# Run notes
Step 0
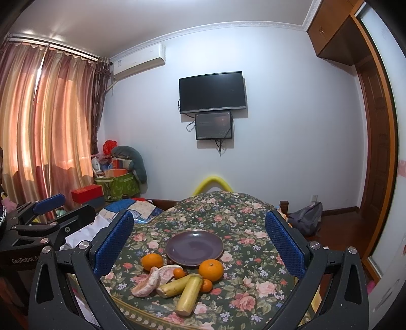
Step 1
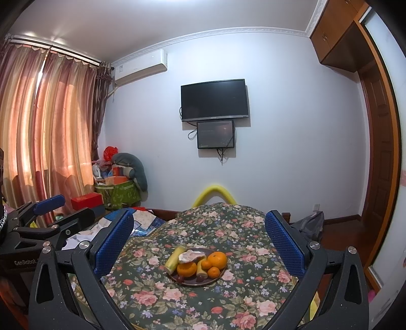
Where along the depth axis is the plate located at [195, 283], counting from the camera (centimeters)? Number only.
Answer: 37.1
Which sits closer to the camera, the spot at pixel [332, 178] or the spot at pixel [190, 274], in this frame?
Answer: spot at pixel [190, 274]
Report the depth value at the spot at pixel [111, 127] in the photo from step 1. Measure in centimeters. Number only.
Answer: 204.1
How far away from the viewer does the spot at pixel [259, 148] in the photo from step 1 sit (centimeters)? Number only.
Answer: 155.9
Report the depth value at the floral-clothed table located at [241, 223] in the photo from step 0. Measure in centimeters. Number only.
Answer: 66.3
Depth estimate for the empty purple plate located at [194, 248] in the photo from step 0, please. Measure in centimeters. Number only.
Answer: 49.2
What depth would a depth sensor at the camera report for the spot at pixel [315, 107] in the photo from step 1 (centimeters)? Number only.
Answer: 129.8
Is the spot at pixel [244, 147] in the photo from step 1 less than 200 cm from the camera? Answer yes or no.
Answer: yes
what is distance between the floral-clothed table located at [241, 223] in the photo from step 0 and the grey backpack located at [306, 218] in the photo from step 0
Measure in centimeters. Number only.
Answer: 103.7
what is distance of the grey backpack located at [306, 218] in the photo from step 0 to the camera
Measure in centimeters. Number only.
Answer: 120.8
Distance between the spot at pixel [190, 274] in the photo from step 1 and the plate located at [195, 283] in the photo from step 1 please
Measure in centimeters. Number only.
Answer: 3.3
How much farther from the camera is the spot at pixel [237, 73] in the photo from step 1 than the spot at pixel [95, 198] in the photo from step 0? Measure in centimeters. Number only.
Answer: 38.2
